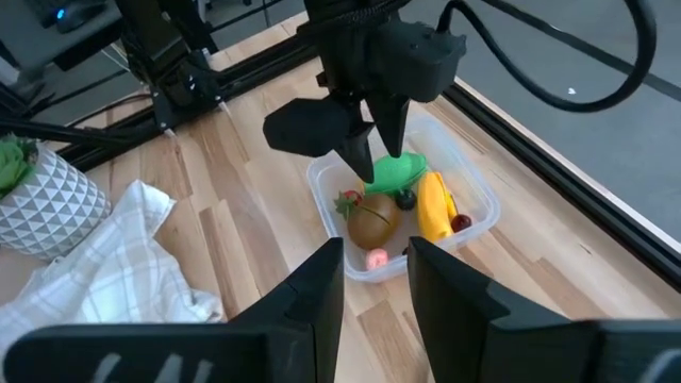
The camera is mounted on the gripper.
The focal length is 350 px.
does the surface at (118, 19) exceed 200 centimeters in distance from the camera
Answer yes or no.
no
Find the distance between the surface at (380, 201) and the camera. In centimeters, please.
Around 38.6 centimeters.
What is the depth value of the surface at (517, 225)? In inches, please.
It's about 15.4 inches away.
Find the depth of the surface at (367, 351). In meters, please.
About 0.348 meters.
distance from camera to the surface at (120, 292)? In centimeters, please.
It's roughly 37.8 centimeters from the lens.
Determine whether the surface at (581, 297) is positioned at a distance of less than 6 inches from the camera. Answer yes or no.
no
